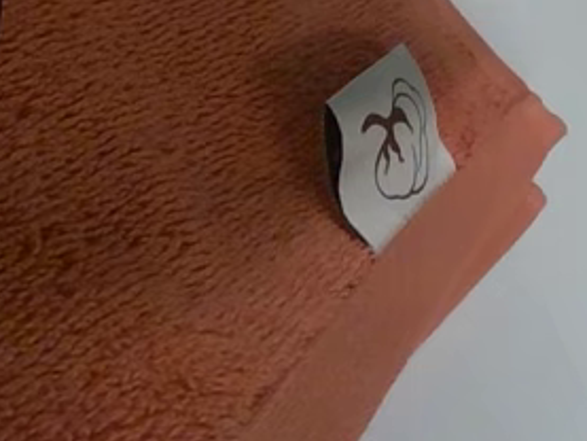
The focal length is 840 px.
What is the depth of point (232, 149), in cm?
15.6
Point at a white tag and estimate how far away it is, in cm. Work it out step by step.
Location: (388, 149)
Edge pixels: (360, 75), (407, 218)
Span in the image = √((407 - 360)² + (218 - 75)²) = 151 px
Physical span ≈ 3.2 cm
Depth = focal length · physical span / span in the image = 840 · 3.2 / 151 = 17.8 cm
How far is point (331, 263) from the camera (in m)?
0.16
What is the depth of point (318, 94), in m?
0.18
